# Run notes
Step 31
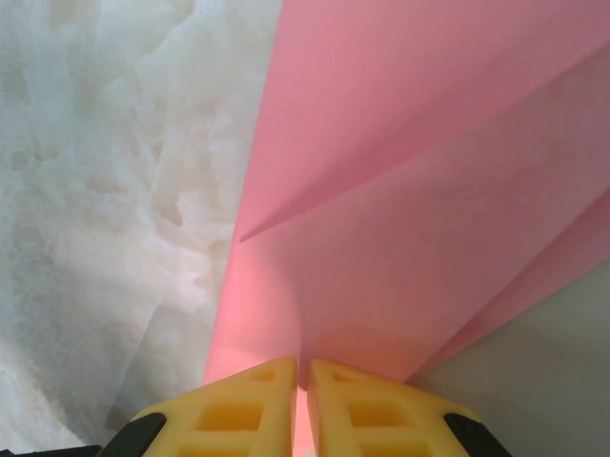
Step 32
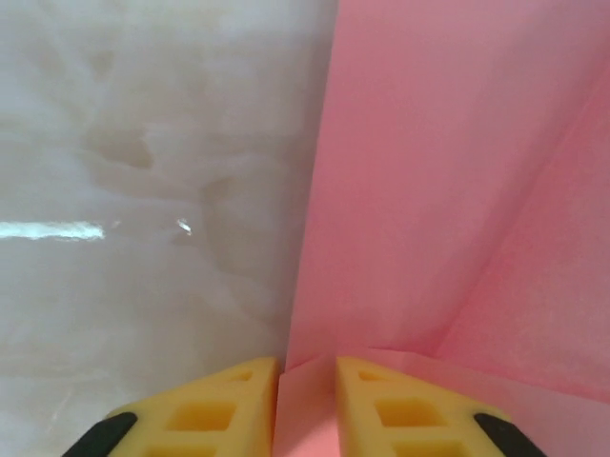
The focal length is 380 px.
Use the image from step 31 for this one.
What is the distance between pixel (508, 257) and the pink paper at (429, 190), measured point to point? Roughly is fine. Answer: 2 cm
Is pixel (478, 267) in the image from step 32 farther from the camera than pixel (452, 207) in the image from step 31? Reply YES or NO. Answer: YES
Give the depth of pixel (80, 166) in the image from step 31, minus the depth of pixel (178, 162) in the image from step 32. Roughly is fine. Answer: 5 cm
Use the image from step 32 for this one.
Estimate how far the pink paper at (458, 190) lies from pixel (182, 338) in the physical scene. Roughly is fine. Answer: 8 cm
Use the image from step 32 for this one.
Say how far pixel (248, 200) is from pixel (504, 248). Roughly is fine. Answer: 7 cm
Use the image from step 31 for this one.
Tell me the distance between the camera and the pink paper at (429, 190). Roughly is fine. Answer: 7 cm
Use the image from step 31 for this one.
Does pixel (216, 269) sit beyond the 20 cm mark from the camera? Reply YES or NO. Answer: NO
